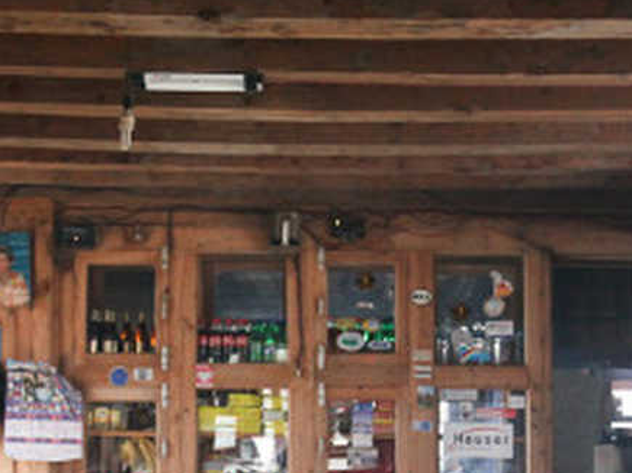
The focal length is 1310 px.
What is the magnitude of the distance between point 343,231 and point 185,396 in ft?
4.34

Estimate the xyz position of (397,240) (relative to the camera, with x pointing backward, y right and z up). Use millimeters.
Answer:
(-7694, 474, -25)

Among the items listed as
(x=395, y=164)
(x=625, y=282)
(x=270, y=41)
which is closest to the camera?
(x=270, y=41)

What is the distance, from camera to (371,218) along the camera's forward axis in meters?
7.70

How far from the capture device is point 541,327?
7.69 meters

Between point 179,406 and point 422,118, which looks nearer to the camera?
point 422,118

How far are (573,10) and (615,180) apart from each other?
2.96 meters

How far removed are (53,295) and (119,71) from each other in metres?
2.67

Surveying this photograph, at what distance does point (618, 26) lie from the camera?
466 centimetres

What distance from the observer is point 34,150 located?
6693 millimetres

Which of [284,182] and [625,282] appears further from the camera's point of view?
[625,282]

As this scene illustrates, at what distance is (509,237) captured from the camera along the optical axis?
25.4 ft

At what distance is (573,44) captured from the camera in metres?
5.28

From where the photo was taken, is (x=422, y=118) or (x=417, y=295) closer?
(x=422, y=118)

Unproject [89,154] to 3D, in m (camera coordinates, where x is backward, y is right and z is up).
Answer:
(-6.77, -1.16, 0.41)

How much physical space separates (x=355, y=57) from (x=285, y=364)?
277cm

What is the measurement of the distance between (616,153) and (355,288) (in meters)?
1.79

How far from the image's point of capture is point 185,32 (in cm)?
477

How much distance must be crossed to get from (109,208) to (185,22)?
315cm

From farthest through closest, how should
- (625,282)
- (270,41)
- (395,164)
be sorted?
1. (625,282)
2. (395,164)
3. (270,41)

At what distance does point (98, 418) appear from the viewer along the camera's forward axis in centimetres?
752

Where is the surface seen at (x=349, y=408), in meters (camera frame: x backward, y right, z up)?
(-7.62, 0.20, -1.01)

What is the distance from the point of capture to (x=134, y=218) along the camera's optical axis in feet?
25.1
